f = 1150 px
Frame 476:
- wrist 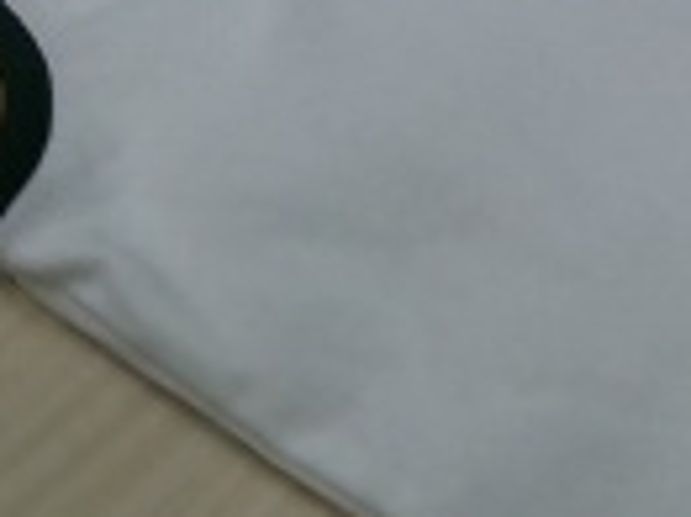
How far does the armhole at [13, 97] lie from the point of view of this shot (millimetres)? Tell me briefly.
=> About 219 mm.
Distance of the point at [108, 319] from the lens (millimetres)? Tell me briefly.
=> Depth: 191 mm.
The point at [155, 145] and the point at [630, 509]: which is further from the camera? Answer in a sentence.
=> The point at [155, 145] is deeper.
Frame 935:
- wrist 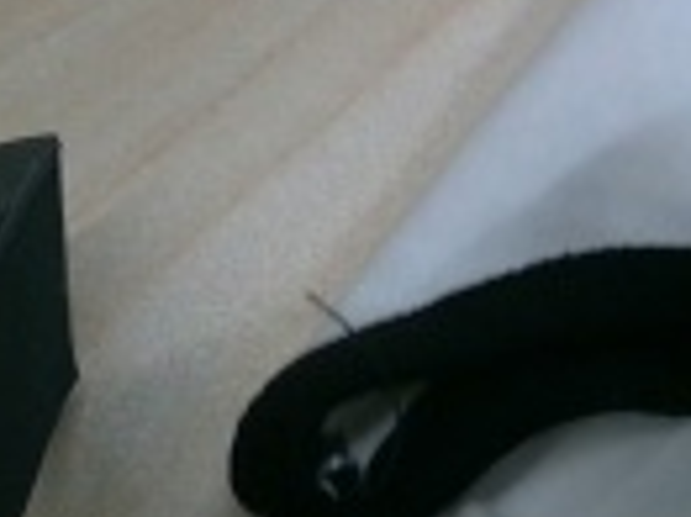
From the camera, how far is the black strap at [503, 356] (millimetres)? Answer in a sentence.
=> The black strap at [503, 356] sits about 92 mm away.
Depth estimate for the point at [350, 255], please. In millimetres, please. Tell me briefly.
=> Maybe 116 mm.
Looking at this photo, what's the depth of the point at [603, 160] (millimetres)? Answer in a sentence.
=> The point at [603, 160] sits about 102 mm away.
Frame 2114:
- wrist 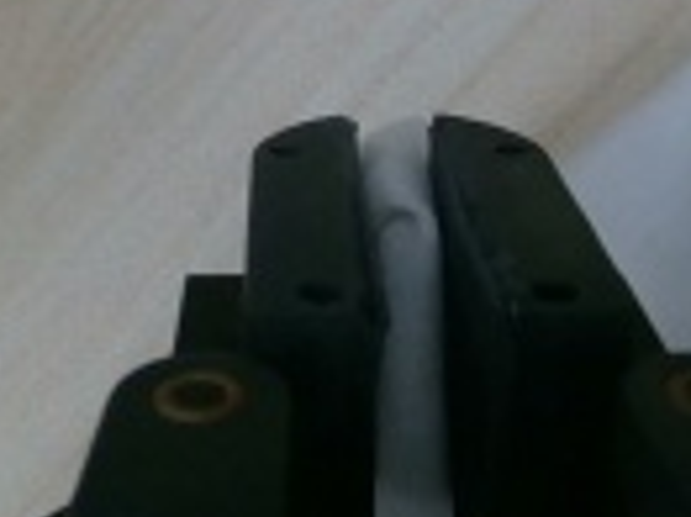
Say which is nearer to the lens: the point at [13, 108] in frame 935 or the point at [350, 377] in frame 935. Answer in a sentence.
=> That would be the point at [350, 377] in frame 935.
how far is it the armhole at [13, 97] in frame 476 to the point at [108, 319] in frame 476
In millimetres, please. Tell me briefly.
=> About 55 mm apart.
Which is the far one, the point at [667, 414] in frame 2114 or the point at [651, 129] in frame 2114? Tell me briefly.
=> Looks like the point at [651, 129] in frame 2114.
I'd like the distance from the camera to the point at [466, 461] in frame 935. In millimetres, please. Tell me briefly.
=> 91 mm or so.
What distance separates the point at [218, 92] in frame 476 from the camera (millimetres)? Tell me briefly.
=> About 219 mm.
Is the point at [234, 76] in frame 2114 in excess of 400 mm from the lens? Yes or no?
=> No
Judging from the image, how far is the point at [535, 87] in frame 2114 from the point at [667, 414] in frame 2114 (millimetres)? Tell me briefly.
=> Around 127 mm, point to point.
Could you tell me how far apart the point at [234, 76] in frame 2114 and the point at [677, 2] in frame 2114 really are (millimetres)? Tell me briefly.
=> Around 76 mm.
